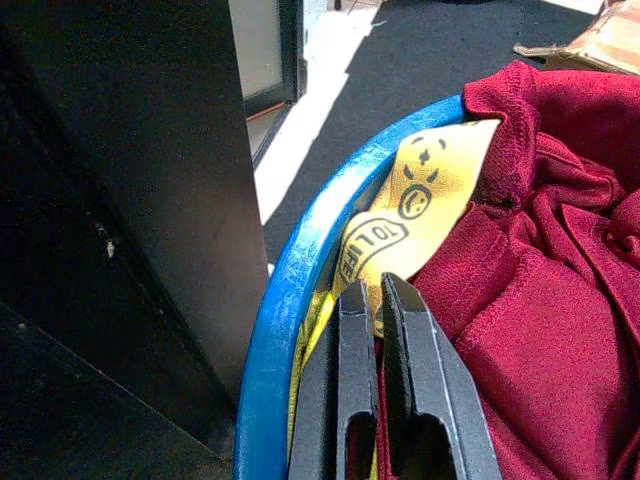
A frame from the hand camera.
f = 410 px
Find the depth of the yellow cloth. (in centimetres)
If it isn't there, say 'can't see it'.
14.2 cm
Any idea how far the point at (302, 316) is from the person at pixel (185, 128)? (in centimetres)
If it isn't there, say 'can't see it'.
can't see it
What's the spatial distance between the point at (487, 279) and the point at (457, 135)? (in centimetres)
5.2 cm
